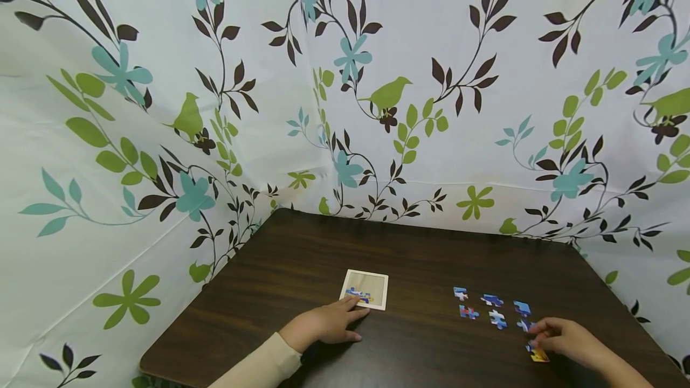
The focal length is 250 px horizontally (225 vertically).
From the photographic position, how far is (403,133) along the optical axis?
59.2 cm

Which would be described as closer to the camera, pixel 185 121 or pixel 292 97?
pixel 185 121

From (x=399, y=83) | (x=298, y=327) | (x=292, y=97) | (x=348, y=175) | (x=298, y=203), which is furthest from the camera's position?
(x=298, y=203)

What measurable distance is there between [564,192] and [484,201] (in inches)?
7.24

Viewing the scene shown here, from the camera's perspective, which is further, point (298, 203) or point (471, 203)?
point (298, 203)

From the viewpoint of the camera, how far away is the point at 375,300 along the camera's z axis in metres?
0.59

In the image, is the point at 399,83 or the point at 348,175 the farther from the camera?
the point at 348,175

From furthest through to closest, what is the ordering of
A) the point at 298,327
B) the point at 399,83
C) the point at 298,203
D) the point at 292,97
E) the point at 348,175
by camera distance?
the point at 298,203 → the point at 348,175 → the point at 292,97 → the point at 399,83 → the point at 298,327

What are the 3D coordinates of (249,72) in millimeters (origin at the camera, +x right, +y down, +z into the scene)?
(-214, -293, 536)

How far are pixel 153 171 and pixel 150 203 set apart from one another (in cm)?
6.2

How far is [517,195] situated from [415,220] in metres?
0.28

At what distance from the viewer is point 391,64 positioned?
510 mm

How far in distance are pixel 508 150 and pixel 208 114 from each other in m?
0.67

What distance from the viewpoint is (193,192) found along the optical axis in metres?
0.52

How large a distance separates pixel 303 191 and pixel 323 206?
0.309 feet

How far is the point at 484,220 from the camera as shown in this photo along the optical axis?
0.74 metres

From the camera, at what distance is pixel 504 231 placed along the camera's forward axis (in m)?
0.77

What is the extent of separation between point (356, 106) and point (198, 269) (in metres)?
0.56

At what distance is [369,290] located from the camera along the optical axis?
615mm

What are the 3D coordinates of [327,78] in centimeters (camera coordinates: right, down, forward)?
(-4.5, -28.3, 54.5)

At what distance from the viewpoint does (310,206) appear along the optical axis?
87.8 centimetres

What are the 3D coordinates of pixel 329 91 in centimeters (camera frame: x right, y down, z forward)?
(-4.3, -25.9, 56.2)

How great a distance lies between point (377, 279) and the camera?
644mm
